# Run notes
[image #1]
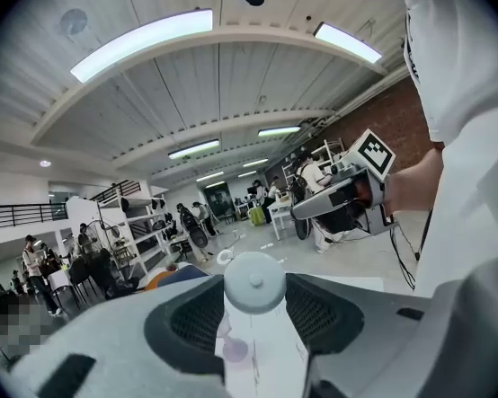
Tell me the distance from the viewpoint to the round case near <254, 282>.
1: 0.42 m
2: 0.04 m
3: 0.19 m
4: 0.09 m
4: 0.09 m
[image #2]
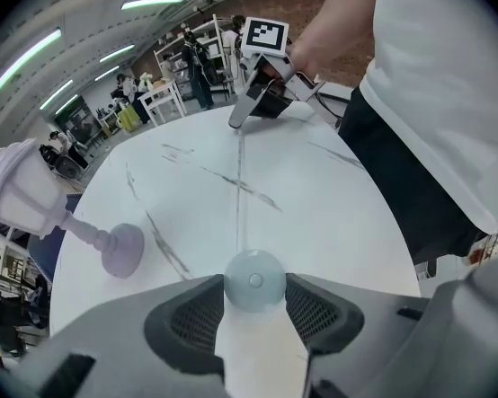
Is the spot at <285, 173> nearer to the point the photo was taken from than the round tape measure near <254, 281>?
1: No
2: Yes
1: No
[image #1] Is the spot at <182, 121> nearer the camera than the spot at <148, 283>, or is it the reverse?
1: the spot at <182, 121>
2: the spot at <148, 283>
2: the spot at <148, 283>
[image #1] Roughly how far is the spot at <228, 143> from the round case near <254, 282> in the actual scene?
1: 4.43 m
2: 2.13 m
1: 4.43 m
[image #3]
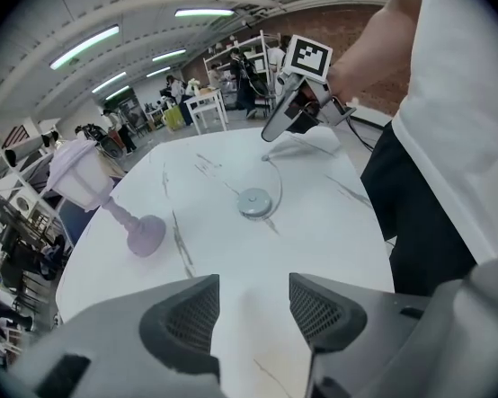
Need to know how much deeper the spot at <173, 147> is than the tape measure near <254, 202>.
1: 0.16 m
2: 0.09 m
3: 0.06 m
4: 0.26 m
4: 0.26 m
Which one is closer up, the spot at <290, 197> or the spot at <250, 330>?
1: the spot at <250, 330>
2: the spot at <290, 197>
1: the spot at <250, 330>
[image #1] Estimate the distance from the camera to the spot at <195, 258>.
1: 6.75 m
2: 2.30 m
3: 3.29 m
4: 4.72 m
3: 3.29 m
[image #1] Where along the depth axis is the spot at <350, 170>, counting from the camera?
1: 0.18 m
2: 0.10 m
1: 0.18 m
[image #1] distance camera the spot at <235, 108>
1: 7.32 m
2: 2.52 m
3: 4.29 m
2: 2.52 m
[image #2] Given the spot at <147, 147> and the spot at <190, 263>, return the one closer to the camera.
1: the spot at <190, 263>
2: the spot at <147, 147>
1: the spot at <190, 263>
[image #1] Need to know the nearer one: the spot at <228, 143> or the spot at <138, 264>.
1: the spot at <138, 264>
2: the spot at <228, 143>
1: the spot at <138, 264>
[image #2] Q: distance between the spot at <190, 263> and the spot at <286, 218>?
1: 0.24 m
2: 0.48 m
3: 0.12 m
3: 0.12 m
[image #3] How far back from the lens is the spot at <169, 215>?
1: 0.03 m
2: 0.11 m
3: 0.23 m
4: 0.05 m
3: 0.23 m
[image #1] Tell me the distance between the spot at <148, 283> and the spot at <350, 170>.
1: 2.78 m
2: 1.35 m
1: 2.78 m
